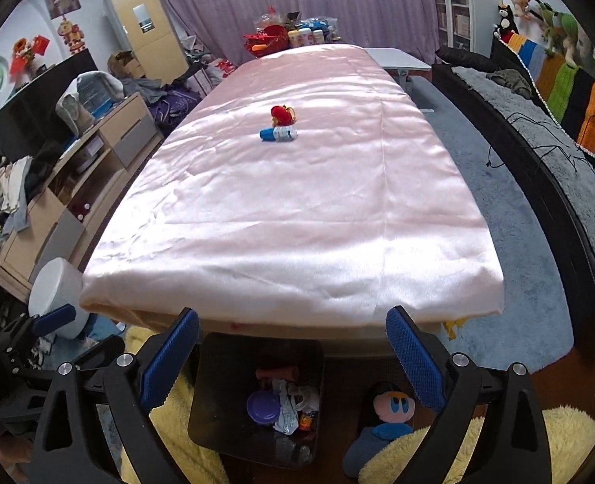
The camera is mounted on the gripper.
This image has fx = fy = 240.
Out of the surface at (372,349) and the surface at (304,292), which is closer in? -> The surface at (304,292).
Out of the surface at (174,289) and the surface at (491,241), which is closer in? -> The surface at (491,241).
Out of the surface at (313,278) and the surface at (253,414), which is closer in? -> The surface at (313,278).
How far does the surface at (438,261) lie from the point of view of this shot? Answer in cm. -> Approximately 17.2 cm.
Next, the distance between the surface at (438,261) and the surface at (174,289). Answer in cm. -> Approximately 24.5 cm.
